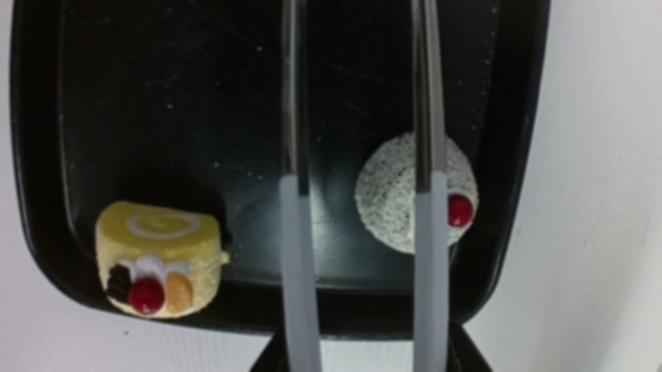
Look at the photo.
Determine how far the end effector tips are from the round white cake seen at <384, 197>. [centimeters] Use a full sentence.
The gap from the gripper tips to the round white cake seen at <384, 197> is around 7.7 cm.
